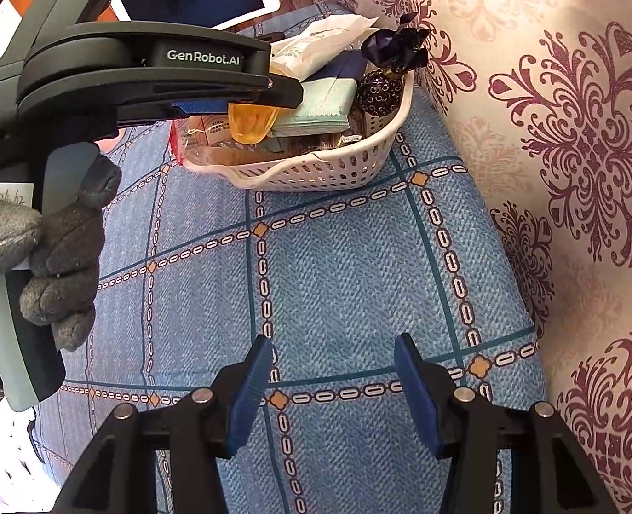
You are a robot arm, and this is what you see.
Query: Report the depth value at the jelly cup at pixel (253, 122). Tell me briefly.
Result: I'd estimate 143 millimetres.
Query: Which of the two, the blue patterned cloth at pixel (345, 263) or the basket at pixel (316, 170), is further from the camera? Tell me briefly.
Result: the blue patterned cloth
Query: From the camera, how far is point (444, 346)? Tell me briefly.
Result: It's about 142 millimetres away.
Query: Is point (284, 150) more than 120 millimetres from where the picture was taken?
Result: Yes.
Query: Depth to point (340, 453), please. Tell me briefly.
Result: Close to 142 millimetres.
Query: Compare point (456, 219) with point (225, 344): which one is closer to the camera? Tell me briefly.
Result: point (456, 219)
